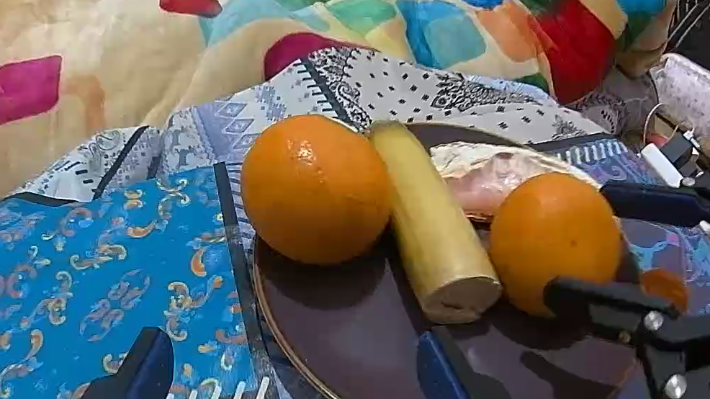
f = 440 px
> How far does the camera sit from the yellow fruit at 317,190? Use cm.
~16.6 centimeters
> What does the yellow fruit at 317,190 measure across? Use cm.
~6.1 centimeters
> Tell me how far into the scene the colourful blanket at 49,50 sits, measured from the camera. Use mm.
~424 millimeters
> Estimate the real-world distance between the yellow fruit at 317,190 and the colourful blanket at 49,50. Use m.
~0.431 meters
